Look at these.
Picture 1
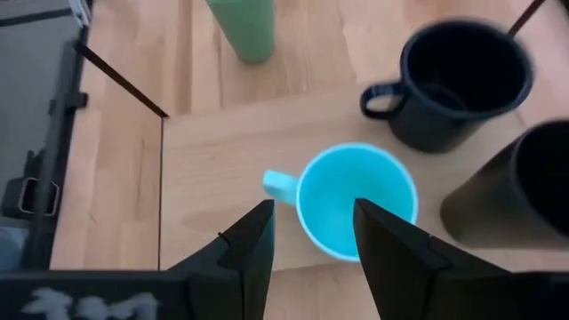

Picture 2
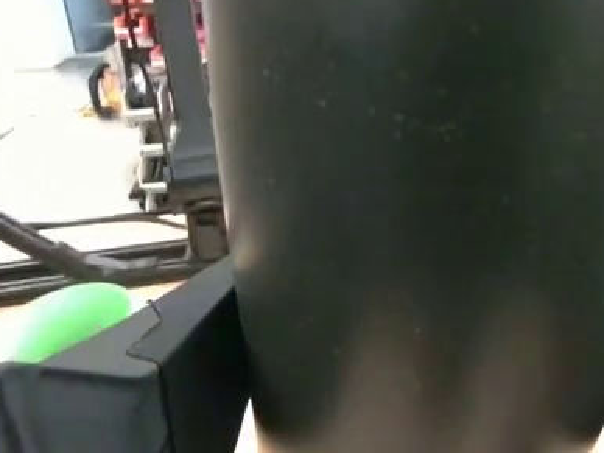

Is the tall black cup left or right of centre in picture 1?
right

